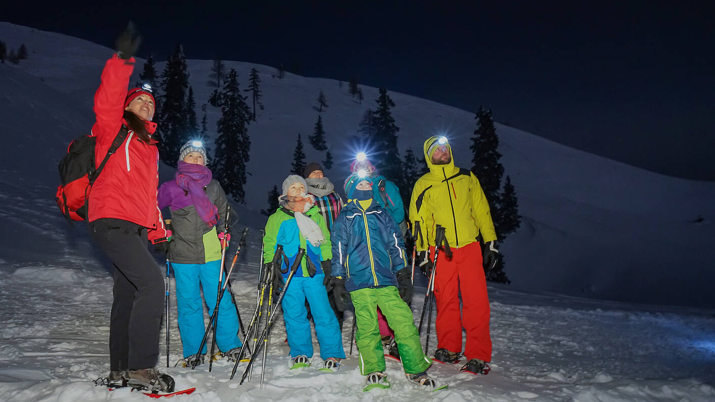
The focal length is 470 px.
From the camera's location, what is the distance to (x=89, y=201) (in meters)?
3.51

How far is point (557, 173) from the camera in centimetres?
7072

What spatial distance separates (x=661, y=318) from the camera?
34.5 ft

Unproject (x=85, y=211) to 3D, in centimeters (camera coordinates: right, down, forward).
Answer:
(-221, 9, 363)

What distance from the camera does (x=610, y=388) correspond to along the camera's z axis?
436 centimetres

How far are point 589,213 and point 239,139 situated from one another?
39721 millimetres

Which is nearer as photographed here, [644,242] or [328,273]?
[328,273]

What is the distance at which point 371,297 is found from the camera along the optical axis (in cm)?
465

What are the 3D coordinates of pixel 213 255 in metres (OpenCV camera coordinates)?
(-1.62, 0.61, 5.18)

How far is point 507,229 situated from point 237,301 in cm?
2905

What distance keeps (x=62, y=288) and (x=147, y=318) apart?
20.2 feet

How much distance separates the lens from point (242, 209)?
25.0 meters

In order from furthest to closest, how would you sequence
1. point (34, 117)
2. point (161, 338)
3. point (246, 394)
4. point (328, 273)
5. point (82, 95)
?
point (82, 95) → point (34, 117) → point (161, 338) → point (328, 273) → point (246, 394)

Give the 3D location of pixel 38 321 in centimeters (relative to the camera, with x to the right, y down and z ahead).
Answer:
(-452, 171, 631)

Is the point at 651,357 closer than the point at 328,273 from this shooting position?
No

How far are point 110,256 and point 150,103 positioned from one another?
1.34m

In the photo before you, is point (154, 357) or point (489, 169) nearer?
point (154, 357)

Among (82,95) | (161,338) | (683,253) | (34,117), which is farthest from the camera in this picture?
(82,95)

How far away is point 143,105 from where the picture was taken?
382cm

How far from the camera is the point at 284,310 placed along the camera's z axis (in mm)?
5193

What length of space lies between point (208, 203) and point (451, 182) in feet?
9.43

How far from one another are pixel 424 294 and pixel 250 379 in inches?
351

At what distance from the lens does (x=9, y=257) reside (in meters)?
9.45
